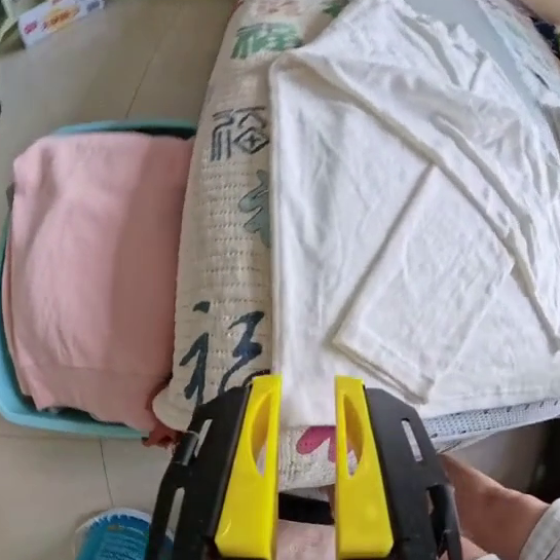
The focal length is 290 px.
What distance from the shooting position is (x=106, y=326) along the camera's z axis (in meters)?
0.298

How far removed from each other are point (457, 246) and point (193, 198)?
25.7cm

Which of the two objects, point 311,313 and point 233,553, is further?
point 311,313

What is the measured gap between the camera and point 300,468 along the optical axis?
0.201 m

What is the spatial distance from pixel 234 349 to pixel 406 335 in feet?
0.473

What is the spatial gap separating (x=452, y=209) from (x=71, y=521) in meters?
1.022

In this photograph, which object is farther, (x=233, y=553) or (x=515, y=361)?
(x=515, y=361)

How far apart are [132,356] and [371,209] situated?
0.953 ft

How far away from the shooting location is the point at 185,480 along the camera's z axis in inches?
2.55

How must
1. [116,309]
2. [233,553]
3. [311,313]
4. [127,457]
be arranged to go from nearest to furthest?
[233,553], [311,313], [116,309], [127,457]

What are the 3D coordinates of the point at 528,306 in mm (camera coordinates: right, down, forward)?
(304, 9, 277)

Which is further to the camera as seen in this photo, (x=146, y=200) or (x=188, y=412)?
(x=146, y=200)

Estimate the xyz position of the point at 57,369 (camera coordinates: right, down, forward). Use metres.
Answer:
(-0.292, 0.090, 0.300)

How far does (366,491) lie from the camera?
58 mm

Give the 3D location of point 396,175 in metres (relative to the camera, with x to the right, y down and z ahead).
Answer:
(0.108, -0.108, 0.269)

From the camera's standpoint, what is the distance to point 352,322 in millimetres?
222

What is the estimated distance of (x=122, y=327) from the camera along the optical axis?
301 mm

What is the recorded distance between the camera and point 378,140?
0.905 feet

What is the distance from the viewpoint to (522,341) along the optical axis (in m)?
0.262

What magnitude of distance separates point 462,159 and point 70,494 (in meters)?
1.024

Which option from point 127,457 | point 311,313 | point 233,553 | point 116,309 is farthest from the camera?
point 127,457

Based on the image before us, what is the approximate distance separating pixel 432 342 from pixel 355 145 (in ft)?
0.653

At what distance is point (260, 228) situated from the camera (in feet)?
0.774
